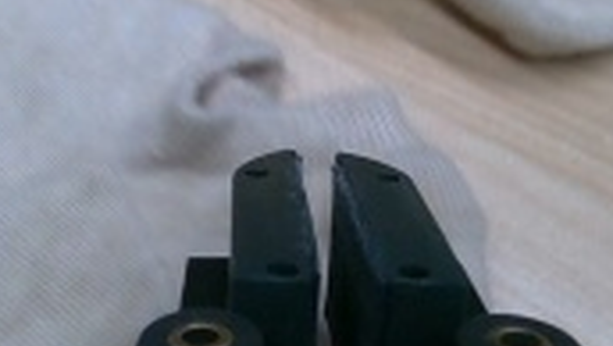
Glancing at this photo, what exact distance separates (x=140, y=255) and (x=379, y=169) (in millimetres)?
34

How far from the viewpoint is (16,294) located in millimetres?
100

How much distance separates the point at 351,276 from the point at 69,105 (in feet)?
0.201

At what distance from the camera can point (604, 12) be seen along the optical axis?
0.526ft

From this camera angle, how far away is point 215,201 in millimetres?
114

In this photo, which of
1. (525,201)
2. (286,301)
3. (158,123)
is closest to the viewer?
(286,301)

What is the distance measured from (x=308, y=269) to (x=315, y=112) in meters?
0.057

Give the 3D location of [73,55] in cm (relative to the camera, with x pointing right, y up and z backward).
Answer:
(-4.0, 2.0, -13.2)

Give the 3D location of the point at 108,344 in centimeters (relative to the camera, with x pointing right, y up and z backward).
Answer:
(-2.5, -2.2, -9.7)

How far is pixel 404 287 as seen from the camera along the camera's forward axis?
7.4 centimetres

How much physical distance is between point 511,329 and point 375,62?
0.290 feet

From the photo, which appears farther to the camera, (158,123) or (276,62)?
(276,62)

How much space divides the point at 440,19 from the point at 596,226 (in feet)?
0.171

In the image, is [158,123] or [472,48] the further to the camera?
[472,48]

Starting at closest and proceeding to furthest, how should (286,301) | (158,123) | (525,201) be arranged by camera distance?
(286,301)
(158,123)
(525,201)

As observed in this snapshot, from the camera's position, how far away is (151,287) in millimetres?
101

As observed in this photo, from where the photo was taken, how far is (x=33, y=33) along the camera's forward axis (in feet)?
0.443

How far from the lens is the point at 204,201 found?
0.372ft

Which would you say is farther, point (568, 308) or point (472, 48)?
point (472, 48)

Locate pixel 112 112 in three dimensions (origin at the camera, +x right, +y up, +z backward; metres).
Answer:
(-0.031, 0.010, -0.123)

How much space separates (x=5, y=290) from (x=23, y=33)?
0.053 metres

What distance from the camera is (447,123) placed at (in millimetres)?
148

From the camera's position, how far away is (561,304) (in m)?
0.131
